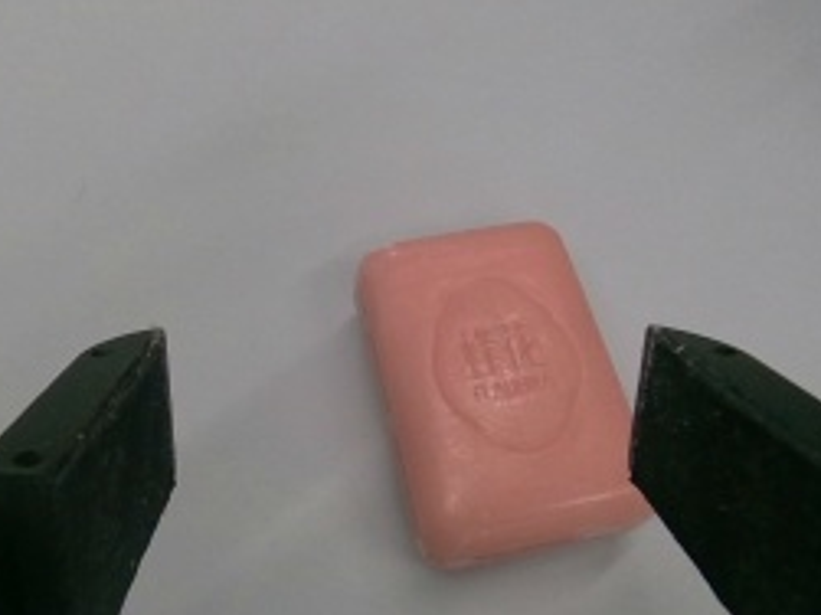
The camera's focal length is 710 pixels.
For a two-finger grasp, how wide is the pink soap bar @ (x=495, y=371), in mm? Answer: About 52 millimeters.
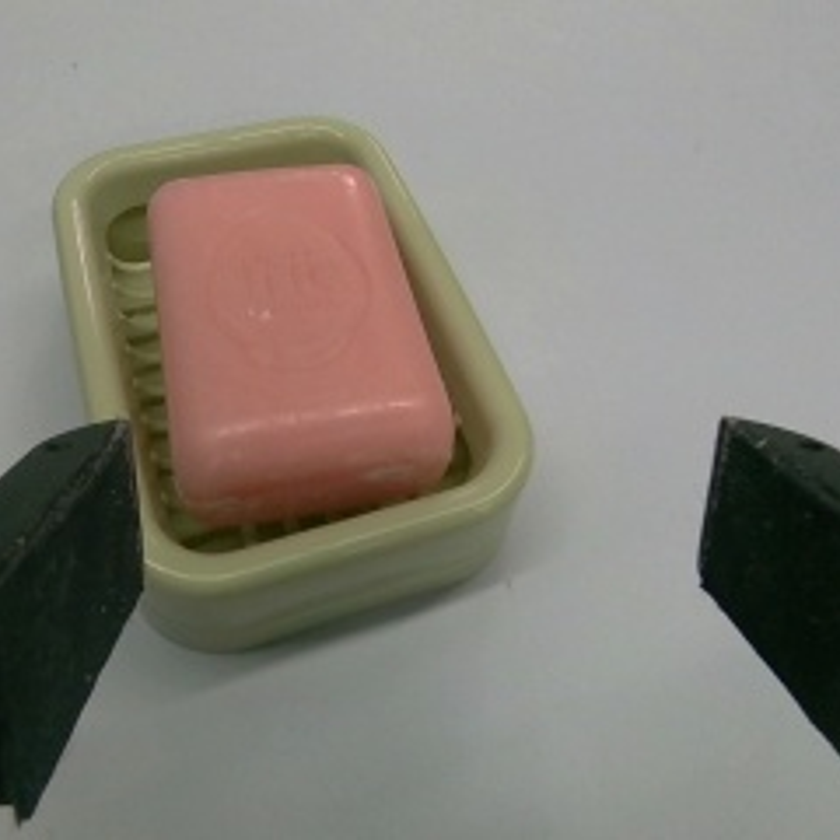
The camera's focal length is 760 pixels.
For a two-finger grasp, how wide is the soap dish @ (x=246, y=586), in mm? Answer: About 80 millimeters.
